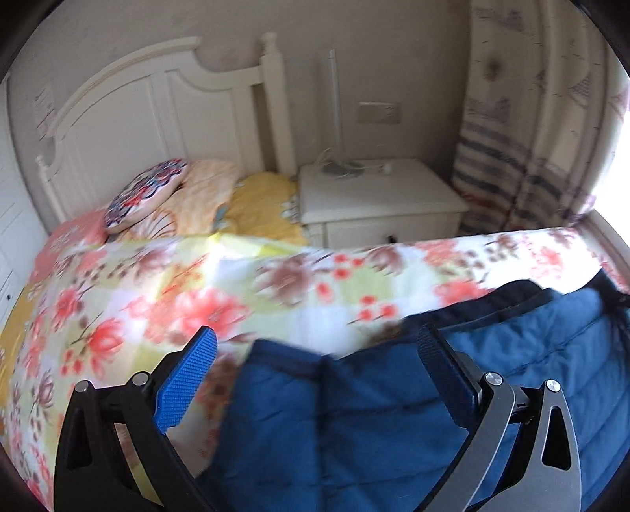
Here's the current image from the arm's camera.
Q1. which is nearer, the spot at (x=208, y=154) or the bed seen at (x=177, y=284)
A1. the bed seen at (x=177, y=284)

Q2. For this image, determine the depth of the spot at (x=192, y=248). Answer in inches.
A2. roughly 11.3 inches

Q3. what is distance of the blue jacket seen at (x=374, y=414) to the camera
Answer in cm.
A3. roughly 12.8 centimetres

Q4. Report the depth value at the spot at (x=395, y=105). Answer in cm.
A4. roughly 76.1 centimetres

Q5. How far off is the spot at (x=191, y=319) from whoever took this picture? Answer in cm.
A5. roughly 22.9 centimetres

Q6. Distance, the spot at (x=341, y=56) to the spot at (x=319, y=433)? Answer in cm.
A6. roughly 97.3 centimetres

